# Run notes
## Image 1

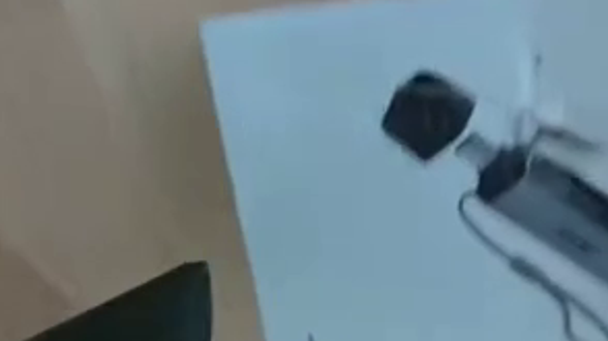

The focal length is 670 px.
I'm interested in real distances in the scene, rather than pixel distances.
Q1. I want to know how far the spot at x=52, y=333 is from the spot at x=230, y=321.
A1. 0.060 m

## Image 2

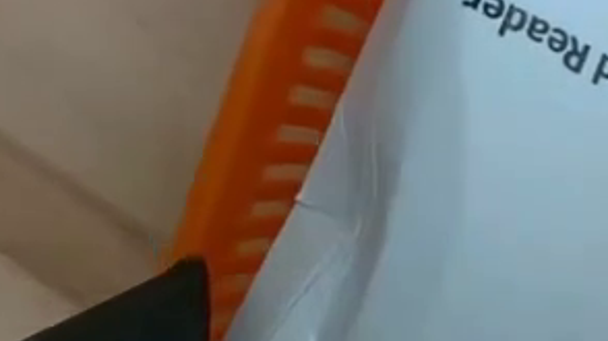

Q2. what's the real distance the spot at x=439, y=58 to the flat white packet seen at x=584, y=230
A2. 0.031 m

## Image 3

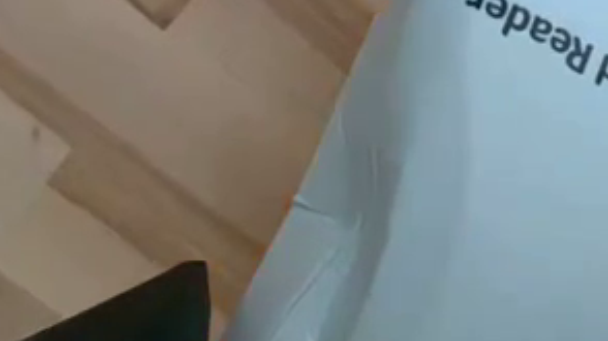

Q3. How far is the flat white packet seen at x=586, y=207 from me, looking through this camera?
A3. 0.085 m

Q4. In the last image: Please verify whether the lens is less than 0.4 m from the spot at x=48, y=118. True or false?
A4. True

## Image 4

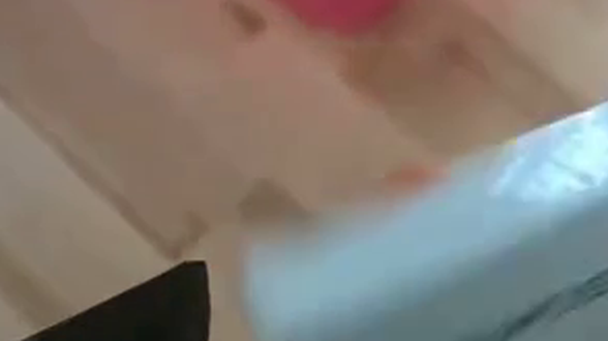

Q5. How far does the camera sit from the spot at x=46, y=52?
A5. 0.274 m

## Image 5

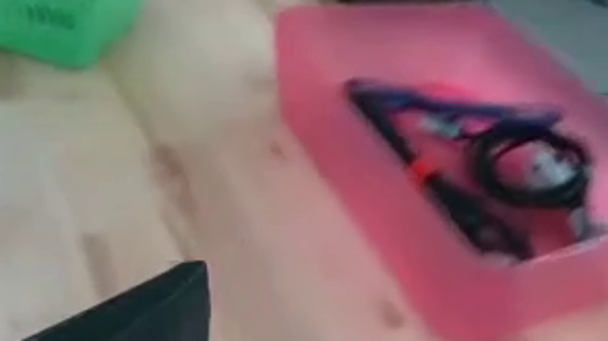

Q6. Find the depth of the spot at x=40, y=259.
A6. 0.349 m

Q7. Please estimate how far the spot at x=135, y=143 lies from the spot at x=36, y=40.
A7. 0.112 m

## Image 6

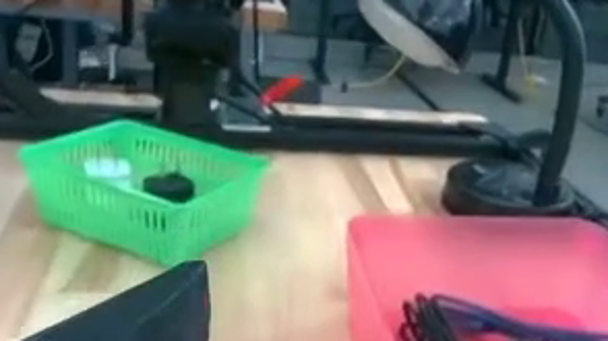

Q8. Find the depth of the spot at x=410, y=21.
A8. 0.559 m

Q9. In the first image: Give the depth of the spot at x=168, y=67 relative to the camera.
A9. 0.133 m

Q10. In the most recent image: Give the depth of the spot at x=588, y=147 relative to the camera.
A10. 3.773 m

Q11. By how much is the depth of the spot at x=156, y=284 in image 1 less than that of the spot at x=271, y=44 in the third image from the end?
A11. 0.171 m

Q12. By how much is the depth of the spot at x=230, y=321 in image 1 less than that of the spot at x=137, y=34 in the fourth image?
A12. 0.134 m

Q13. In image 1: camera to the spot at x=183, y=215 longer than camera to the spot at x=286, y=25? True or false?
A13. True

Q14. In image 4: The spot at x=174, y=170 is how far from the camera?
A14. 0.251 m

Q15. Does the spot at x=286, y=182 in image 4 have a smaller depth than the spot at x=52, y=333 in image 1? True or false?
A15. False

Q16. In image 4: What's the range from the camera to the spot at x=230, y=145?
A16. 0.253 m

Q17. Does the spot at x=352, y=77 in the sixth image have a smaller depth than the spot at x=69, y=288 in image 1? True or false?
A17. False

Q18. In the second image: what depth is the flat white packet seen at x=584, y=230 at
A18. 0.089 m

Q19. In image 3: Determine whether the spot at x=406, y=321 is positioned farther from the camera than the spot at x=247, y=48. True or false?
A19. False

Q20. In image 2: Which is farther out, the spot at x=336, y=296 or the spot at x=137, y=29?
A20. The spot at x=137, y=29

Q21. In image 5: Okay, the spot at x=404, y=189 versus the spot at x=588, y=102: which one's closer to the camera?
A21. The spot at x=404, y=189

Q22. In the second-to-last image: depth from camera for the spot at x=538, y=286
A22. 0.312 m

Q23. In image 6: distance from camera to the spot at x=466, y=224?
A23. 0.452 m

